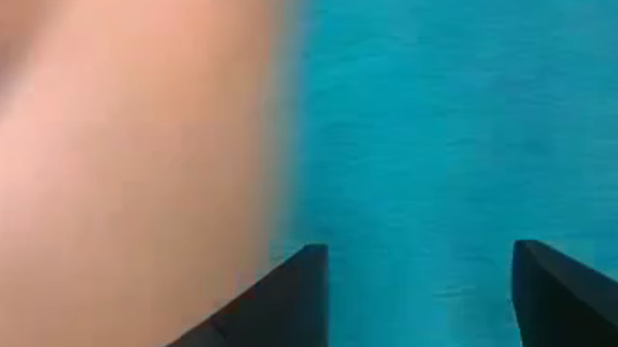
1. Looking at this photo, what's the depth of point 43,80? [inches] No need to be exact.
Approx. 5 in.
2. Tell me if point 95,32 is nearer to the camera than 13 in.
Yes.
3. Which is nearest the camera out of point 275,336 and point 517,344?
Point 275,336.
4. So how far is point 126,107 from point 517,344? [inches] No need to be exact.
Approx. 4 in.
